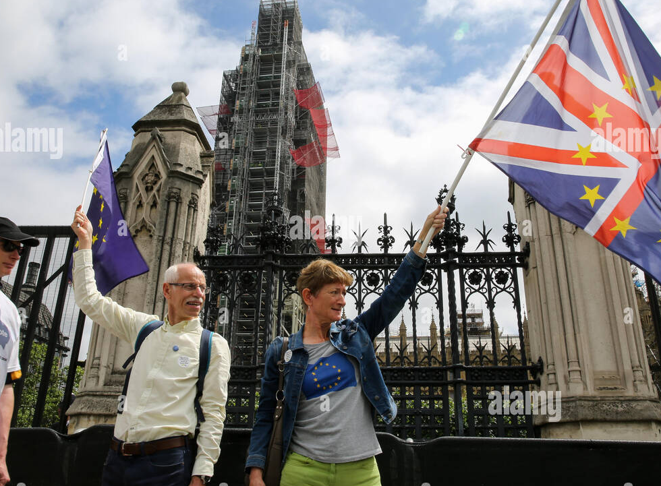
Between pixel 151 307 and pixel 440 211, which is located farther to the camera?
pixel 151 307

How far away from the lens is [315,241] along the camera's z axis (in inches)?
297

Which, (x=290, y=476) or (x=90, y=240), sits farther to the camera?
(x=90, y=240)

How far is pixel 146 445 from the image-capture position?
2.65 meters

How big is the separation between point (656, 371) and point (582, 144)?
5.84 meters

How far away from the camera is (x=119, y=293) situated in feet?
23.3

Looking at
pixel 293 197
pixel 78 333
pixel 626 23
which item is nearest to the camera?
pixel 626 23

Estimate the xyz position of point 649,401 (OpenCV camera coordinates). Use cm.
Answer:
(363, 180, 594)

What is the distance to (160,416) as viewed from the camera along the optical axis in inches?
107

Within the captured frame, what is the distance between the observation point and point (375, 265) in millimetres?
7445

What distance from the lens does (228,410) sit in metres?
6.65

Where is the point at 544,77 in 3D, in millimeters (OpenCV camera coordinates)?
(1799, -1393, 4476)

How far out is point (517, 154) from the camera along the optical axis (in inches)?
168

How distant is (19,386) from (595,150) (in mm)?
6895

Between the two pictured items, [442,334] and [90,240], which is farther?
[442,334]

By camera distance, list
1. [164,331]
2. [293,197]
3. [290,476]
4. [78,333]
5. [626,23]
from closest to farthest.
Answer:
1. [290,476]
2. [164,331]
3. [626,23]
4. [78,333]
5. [293,197]

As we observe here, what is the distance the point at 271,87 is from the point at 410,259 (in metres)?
46.2

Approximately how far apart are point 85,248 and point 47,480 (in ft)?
5.61

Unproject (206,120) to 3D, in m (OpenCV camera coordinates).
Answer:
(-9.85, -9.72, 41.88)

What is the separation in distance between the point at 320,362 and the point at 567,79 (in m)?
3.32

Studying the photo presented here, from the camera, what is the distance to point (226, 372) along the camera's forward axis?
3004 mm

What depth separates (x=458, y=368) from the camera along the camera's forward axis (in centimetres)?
646

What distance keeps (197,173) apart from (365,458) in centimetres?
605
